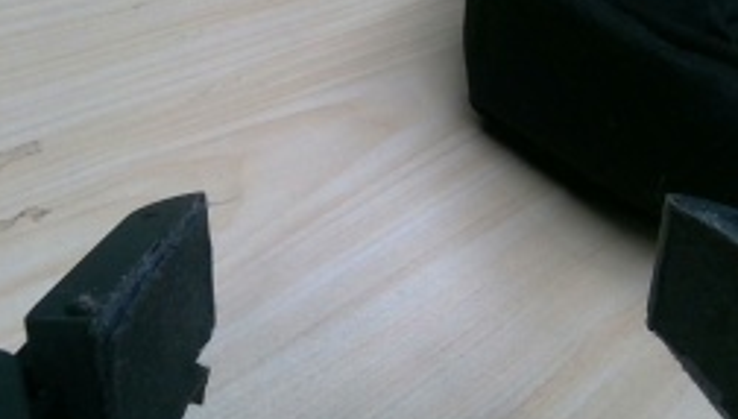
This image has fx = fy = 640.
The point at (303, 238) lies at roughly 18.8 centimeters from the camera.
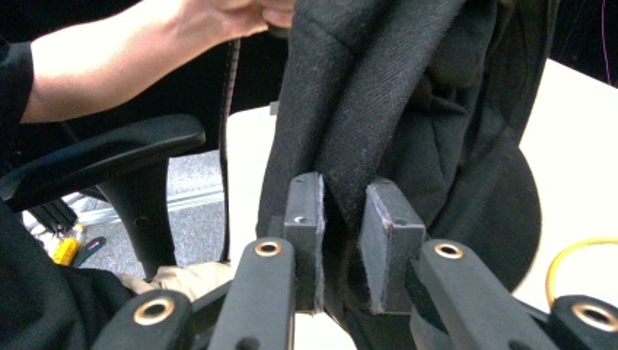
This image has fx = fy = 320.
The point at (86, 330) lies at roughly 27.6 centimeters from the camera.
